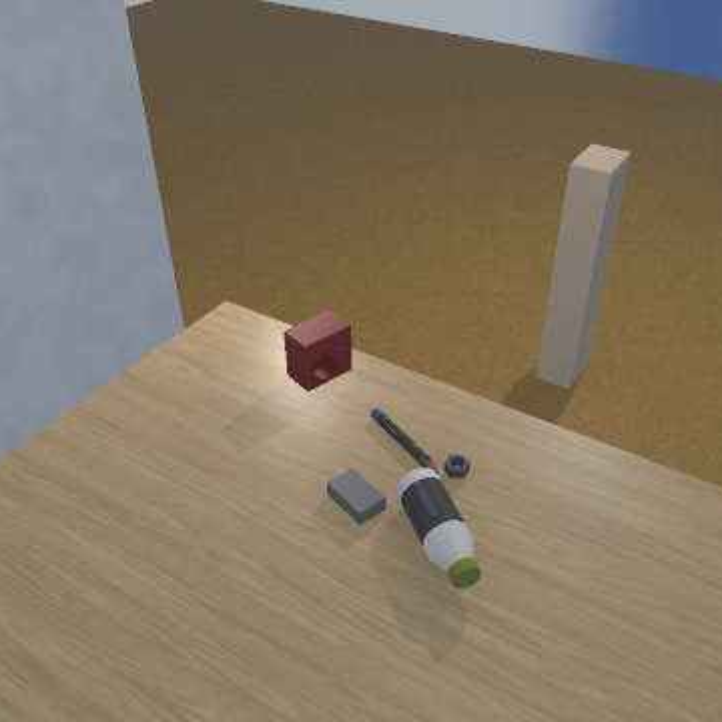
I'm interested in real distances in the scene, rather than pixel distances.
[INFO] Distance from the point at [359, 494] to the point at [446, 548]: 12.8cm
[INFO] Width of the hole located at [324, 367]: 3.7cm
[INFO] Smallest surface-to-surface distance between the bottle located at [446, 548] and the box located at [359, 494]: 1.2cm
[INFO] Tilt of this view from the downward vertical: 53°
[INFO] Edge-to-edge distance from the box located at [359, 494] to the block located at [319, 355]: 16.9cm
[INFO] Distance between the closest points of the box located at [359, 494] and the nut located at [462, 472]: 8.8cm
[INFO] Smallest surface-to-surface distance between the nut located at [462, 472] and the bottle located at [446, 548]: 3.2cm
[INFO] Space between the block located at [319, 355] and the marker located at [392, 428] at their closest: 9.3cm
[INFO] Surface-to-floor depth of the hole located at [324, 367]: 2.1cm
